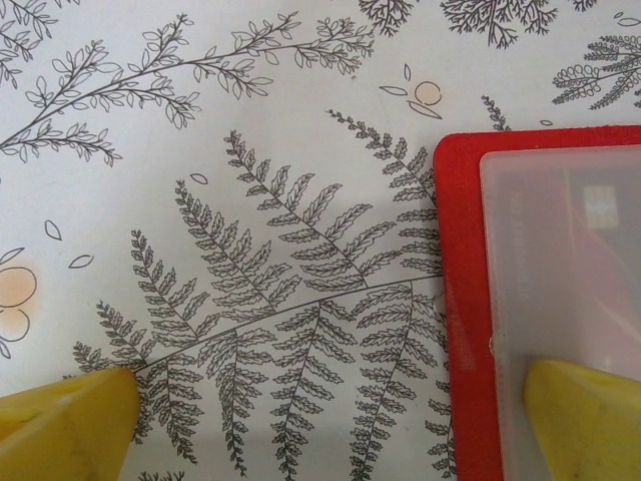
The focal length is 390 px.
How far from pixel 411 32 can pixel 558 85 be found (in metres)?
0.044

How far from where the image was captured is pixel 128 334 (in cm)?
10.2

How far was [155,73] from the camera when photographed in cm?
11.2

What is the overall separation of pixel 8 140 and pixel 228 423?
3.97 inches

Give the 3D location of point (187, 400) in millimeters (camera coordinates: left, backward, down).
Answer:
(35, -100, 41)

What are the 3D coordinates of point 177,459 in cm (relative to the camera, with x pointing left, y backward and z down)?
(3.7, -9.8, 5.5)

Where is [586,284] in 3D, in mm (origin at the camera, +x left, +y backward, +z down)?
(-68, -100, 11)

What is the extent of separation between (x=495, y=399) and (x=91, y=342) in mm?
105

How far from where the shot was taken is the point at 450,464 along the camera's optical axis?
0.096 m

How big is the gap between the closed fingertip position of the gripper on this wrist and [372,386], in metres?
0.012

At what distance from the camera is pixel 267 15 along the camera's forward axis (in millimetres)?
114

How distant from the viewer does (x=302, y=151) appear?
108 mm

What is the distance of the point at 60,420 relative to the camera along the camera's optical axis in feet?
0.228

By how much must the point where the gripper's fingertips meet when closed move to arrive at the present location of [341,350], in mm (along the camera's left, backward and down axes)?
(-3, -7, -6)

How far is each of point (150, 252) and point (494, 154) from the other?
9.5 cm

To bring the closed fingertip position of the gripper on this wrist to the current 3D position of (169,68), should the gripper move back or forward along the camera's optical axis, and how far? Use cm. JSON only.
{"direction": "forward", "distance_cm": 1.9}

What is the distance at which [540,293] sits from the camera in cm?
10.1

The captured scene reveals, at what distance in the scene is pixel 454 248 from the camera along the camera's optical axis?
0.100 m

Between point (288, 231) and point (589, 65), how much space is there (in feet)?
0.319

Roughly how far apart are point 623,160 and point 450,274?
0.054 m

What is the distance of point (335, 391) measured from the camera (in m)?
0.099

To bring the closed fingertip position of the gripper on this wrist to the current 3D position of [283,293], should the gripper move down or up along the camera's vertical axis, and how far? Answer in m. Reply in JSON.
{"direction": "up", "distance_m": 0.021}
